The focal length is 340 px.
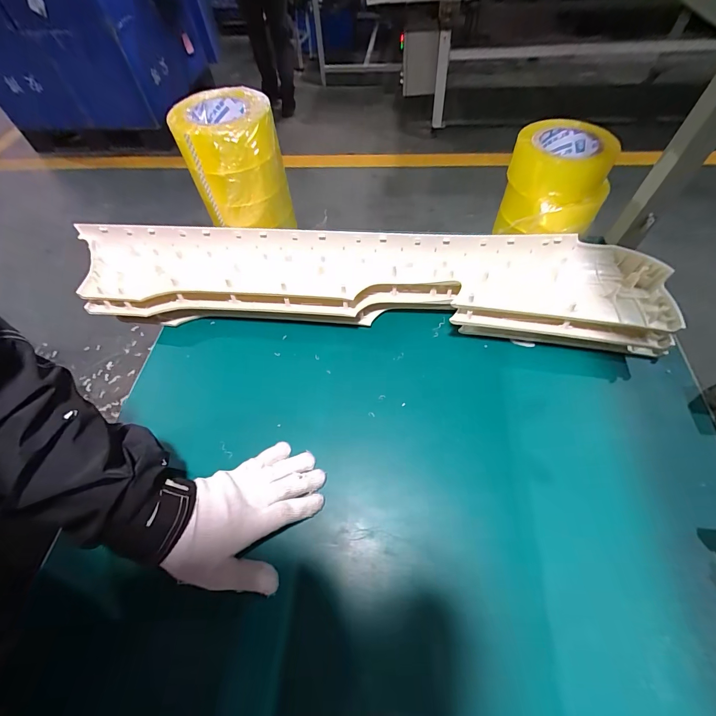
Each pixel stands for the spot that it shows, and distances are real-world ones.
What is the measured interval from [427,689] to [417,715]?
0.024 m

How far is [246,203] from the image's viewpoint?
499 millimetres

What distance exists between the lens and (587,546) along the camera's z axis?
0.403m

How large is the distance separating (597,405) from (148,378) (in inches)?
25.39

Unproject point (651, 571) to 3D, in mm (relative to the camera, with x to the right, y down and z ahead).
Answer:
(321, 233, 377)

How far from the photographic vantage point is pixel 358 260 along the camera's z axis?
0.529 metres

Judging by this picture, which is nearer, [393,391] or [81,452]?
[81,452]

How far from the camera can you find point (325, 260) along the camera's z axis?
536 millimetres

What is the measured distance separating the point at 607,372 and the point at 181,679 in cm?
64.1

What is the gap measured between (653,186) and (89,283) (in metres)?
0.857

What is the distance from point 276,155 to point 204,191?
4.47 inches

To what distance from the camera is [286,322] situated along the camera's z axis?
1.849 feet

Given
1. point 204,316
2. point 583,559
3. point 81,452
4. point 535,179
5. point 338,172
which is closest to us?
point 81,452

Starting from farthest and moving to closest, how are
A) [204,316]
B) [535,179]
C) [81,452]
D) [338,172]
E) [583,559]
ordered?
[338,172]
[204,316]
[535,179]
[583,559]
[81,452]

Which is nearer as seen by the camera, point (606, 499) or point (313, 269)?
point (606, 499)

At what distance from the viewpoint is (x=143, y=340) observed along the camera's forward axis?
1.569m

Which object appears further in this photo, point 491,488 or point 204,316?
point 204,316

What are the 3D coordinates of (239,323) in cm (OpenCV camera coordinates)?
(-19.5, -5.8, 56.9)

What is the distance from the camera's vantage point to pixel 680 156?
0.464 meters

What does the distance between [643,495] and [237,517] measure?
0.463 metres

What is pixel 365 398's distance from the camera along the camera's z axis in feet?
1.605

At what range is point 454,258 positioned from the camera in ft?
1.688

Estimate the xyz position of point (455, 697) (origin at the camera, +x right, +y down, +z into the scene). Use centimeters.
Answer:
(10.2, 35.4, 35.9)
